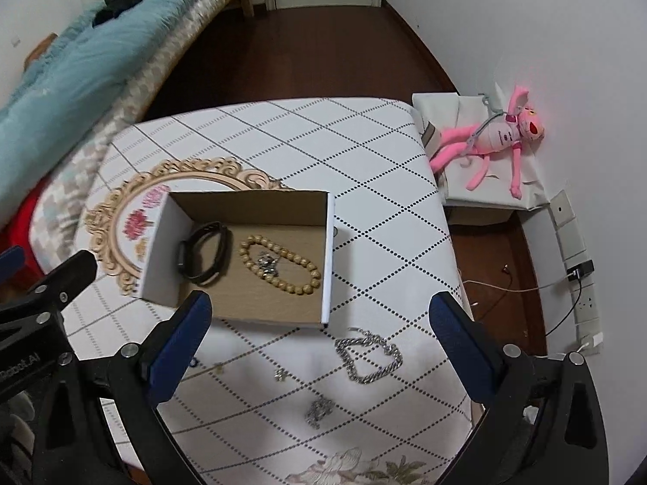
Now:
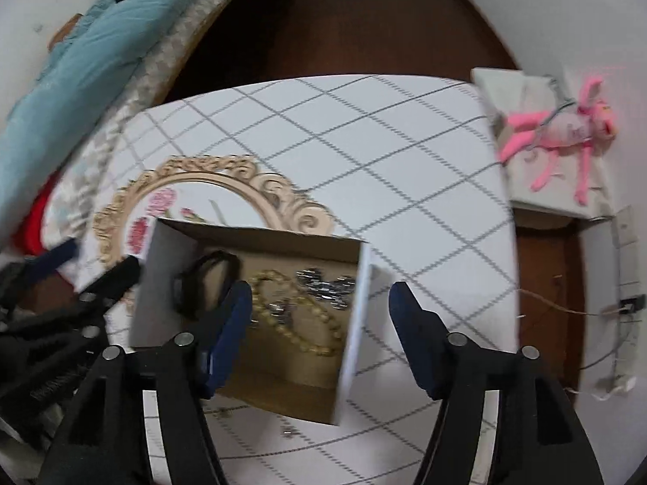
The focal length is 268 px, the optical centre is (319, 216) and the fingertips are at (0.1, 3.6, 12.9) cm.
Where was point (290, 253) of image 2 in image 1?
[271, 224]
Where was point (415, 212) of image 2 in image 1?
[363, 189]
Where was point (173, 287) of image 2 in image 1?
[176, 254]
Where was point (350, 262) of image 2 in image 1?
[318, 223]
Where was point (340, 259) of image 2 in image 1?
[311, 224]
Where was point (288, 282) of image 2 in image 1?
[271, 243]
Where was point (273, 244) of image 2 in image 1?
[258, 216]
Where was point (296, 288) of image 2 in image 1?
[278, 246]
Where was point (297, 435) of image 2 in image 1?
[289, 377]
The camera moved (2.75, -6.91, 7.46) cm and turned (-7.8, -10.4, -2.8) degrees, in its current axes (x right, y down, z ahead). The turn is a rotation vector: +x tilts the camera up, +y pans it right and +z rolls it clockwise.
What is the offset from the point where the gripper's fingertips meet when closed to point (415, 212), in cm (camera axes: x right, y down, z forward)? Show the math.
Same point in image 1: (363, 189)
Lens distortion: small
Without the rotation = (363, 189) rotated by (7.8, 10.4, 2.8) degrees = (419, 153)
Parallax in y = 153 - 212 = -59 px
Pixels from centre = 153 - 216 = -63 px
Depth = (focal length * move down - pixels from centre * move ahead) / parallax = (268 * (-6.91) - (-63) * 7.46) / (-59) = (-1851.88 - (-469.98)) / (-59) = -1381.9 / (-59) = 23.4 cm
Right of the camera ≈ 8.8 cm
Down from the camera ≈ -0.4 cm
Offset = (right, down, depth) - fingertips = (8.8, -0.4, 23.4) - (0.1, 3.6, 12.9) = (8.7, -4.0, 10.5) cm
Is that point where the fingertips would close? no
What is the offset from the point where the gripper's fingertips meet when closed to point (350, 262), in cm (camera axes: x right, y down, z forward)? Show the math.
Same point in image 1: (318, 223)
Lens distortion: small
Without the rotation = (318, 223) rotated by (7.8, 10.4, 2.8) degrees = (368, 187)
Parallax in y = 187 - 262 = -75 px
Pixels from centre = 187 - 216 = -29 px
Depth = (focal length * move down - pixels from centre * move ahead) / parallax = (268 * (-6.91) - (-29) * 7.46) / (-75) = (-1851.88 - (-216.34)) / (-75) = -1635.54 / (-75) = 21.8 cm
Right of the camera = (x - centre x) * depth / focal length = (350 - 319) * 21.8 / 268 = 2.5 cm
Down from the camera = (y - centre y) * depth / focal length = (262 - 216) * 21.8 / 268 = 3.7 cm
Offset = (right, down, depth) - fingertips = (2.5, 3.7, 21.8) - (0.1, 3.6, 12.9) = (2.4, 0.1, 8.9) cm
Is that point where the fingertips would close? no
